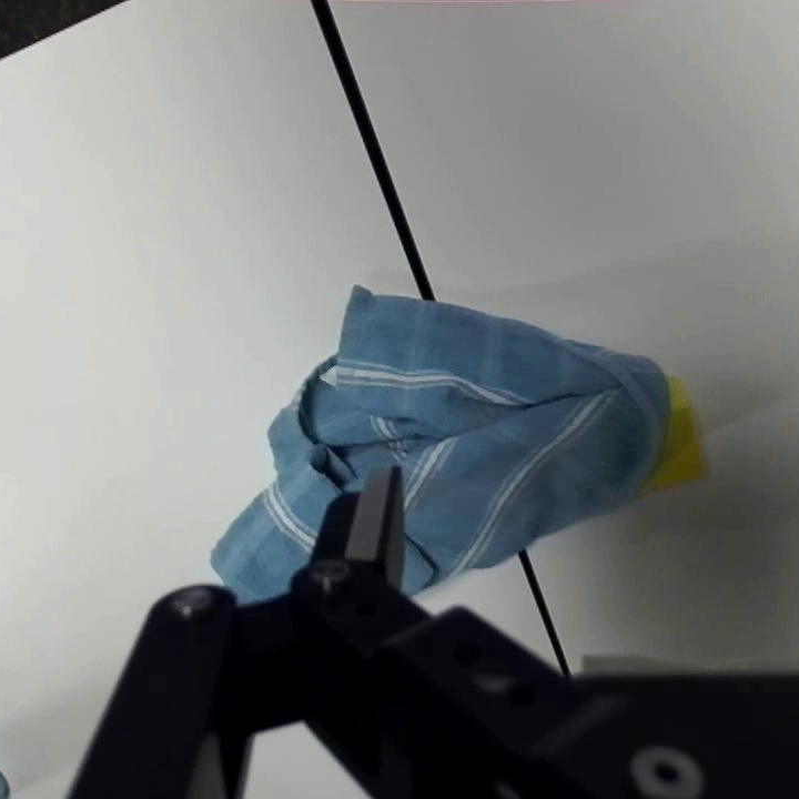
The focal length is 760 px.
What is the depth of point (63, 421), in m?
0.558
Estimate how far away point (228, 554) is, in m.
0.464
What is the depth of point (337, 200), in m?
0.475
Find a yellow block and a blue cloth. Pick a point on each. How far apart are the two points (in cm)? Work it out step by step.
Yellow block: pixel (683, 453), depth ≈ 46.0 cm
Blue cloth: pixel (509, 412), depth ≈ 46.8 cm
Gap in the image plane ≈ 10.7 cm
Depth gap = 46.8 - 46.0 = 0.8 cm
Straight-line distance = √(gap in the image plane² + depth gap²) = √(10.7² + 0.8²) = 10.7 cm
